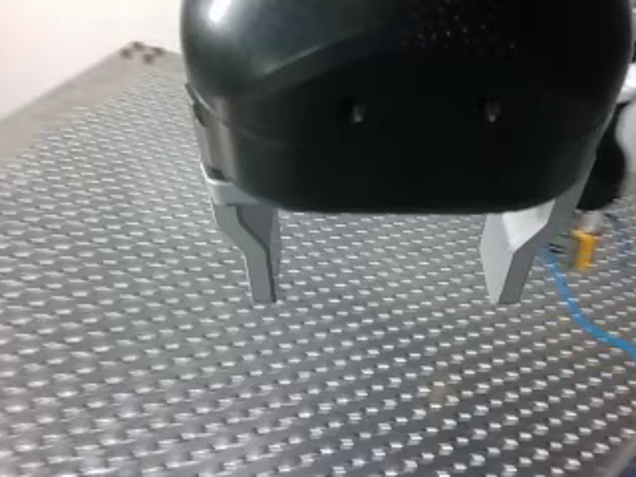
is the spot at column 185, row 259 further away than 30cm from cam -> Yes.
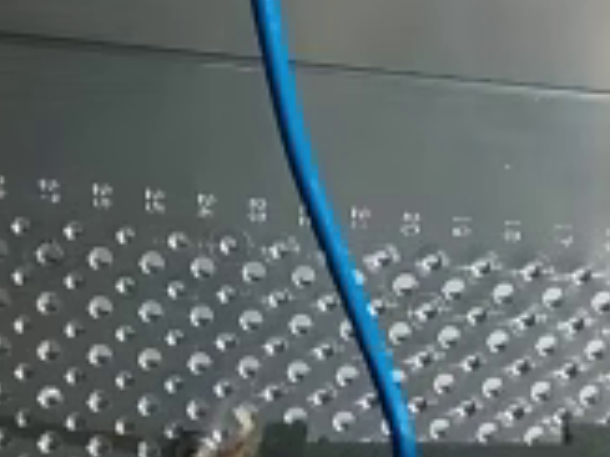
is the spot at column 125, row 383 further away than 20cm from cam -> Yes.
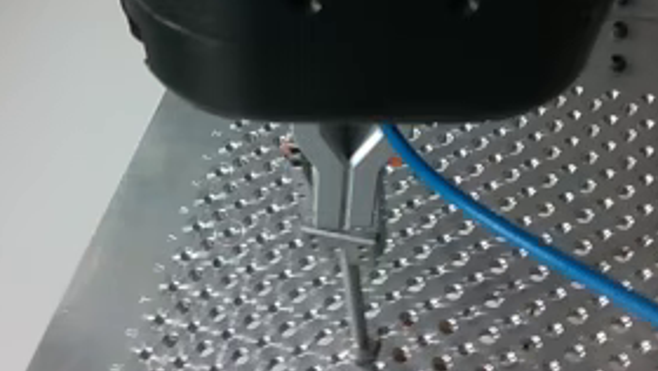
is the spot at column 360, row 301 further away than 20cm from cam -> Yes.
